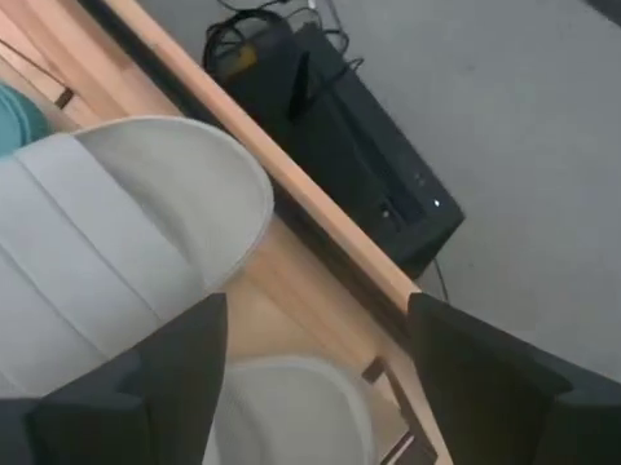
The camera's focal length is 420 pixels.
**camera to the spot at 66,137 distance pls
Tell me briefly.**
It's 16.9 cm away.

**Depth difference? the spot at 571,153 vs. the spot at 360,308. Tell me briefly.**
I'd say 76.7 cm.

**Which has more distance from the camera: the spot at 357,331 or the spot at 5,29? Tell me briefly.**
The spot at 357,331 is the farther one.

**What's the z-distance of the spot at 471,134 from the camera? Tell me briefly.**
Roughly 116.2 cm.

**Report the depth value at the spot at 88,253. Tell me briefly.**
The depth is 15.4 cm.

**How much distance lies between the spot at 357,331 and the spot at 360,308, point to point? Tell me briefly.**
About 2.0 cm.

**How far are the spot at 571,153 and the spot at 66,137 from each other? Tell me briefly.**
Close to 124.4 cm.

